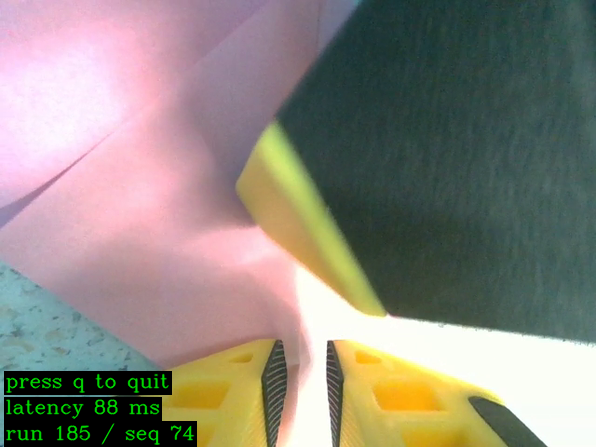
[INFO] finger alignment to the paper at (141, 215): Left by 0.03 m, up by 0.04 m.
